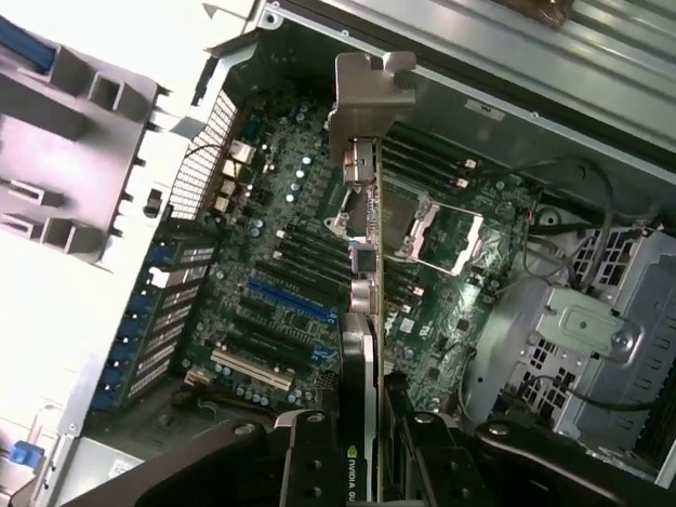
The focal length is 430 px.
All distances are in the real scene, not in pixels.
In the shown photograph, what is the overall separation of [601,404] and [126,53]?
0.575 metres

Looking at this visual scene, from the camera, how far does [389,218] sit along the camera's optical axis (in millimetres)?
436

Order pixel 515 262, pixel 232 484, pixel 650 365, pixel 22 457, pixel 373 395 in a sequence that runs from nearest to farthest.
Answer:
pixel 232 484, pixel 373 395, pixel 22 457, pixel 650 365, pixel 515 262

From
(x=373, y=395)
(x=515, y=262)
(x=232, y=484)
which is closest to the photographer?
(x=232, y=484)

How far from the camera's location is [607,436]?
1.190ft

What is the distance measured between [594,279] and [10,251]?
0.587 metres

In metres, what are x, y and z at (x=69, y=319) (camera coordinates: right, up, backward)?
(-0.294, -0.072, -0.461)

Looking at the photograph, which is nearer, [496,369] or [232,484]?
[232,484]

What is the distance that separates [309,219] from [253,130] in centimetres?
10.6

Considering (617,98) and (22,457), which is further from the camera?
(617,98)

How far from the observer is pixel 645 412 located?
36.3cm

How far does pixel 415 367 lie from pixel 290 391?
0.437 feet

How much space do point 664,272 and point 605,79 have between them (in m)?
0.221

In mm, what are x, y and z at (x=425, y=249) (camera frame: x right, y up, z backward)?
(90, 4, -436)

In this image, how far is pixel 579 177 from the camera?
1.197 ft

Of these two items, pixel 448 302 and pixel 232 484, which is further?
pixel 448 302

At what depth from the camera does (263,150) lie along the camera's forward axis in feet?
1.430

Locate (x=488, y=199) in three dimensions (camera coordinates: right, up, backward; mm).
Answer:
(154, 55, -436)

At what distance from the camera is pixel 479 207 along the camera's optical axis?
1.430 feet

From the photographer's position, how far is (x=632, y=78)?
0.450 m

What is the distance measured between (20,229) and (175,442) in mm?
281

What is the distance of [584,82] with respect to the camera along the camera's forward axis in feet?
1.472

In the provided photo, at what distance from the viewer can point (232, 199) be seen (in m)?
0.432
